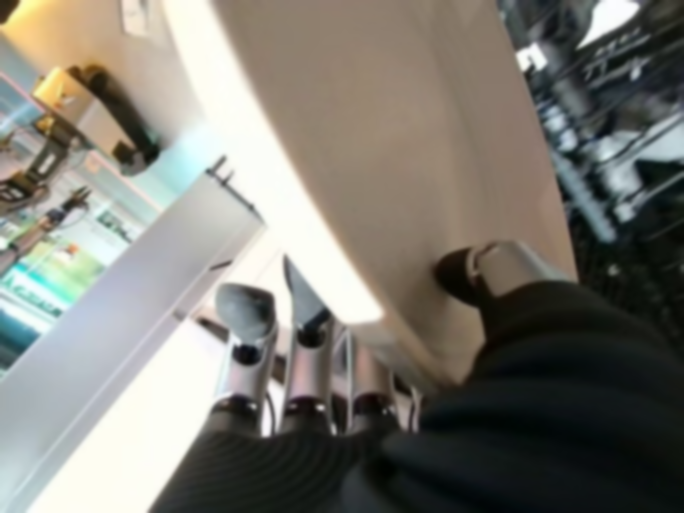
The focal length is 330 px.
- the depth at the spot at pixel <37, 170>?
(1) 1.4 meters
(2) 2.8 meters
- 1
